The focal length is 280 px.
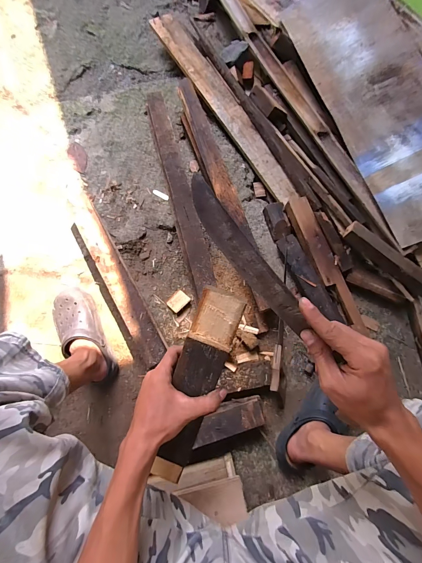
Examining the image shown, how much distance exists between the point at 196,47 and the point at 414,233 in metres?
1.003

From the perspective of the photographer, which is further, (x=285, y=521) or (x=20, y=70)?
(x=20, y=70)

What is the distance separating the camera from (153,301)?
0.865 m

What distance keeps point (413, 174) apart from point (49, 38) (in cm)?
145.7

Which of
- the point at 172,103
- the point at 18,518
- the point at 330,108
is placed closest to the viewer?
the point at 18,518

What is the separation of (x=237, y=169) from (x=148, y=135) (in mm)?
347

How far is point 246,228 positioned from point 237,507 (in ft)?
2.070

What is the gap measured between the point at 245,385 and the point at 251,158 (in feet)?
2.368

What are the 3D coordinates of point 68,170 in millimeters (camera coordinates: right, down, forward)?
(-481, -374, 953)

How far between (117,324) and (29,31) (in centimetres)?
128.5

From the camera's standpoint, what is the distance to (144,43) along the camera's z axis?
3.800 ft

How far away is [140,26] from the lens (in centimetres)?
117.7

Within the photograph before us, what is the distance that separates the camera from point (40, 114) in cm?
104.1

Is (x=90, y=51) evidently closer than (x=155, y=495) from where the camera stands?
No

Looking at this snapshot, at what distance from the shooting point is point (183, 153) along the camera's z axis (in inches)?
38.96

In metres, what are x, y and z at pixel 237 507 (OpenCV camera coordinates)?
(0.046, 0.389, 0.486)

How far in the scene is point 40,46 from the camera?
1.139 m

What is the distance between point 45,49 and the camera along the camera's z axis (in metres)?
1.134

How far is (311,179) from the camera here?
0.887 meters

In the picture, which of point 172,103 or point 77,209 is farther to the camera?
point 172,103

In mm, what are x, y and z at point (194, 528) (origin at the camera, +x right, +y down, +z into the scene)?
(-24, 363, 415)

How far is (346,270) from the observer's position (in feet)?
2.721

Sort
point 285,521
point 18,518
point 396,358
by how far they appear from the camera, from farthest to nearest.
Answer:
point 396,358, point 285,521, point 18,518
